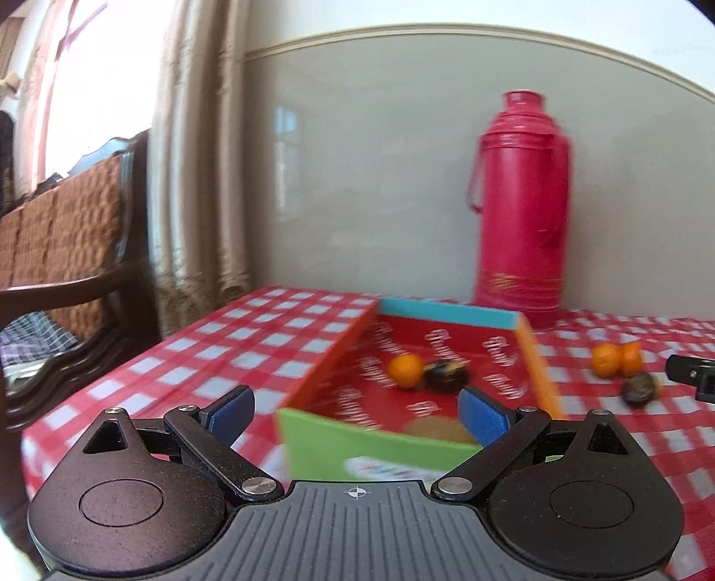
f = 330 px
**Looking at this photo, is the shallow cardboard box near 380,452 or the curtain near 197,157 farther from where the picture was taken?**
the curtain

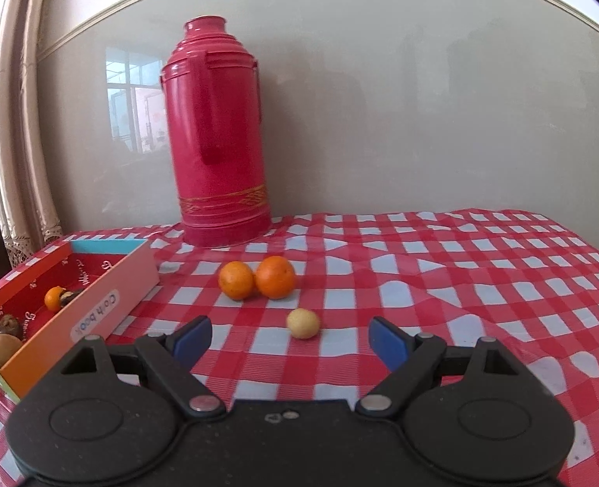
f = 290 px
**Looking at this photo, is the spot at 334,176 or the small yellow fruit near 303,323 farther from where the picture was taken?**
the spot at 334,176

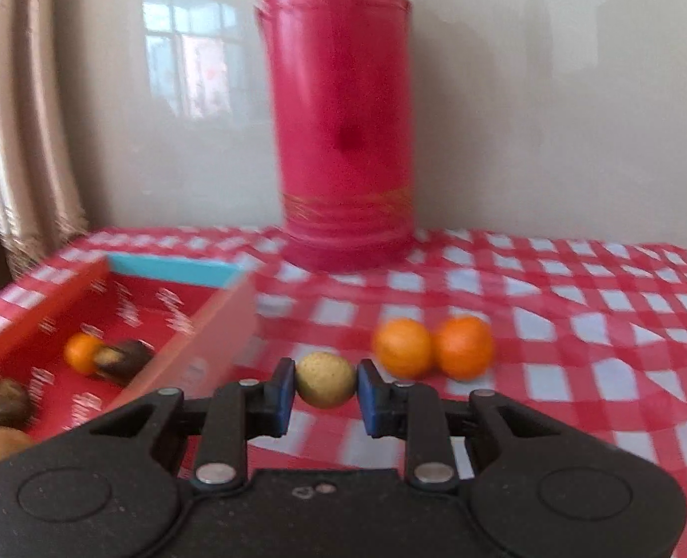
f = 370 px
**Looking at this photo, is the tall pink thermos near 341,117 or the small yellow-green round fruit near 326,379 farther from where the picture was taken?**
the tall pink thermos

